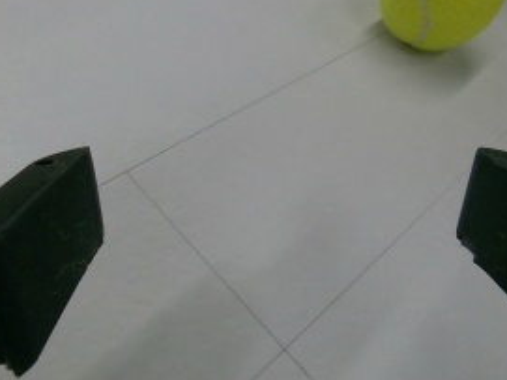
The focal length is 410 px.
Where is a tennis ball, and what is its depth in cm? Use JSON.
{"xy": [436, 10], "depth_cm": 20.3}
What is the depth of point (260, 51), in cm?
22.1
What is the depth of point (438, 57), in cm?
24.1
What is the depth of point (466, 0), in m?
0.198
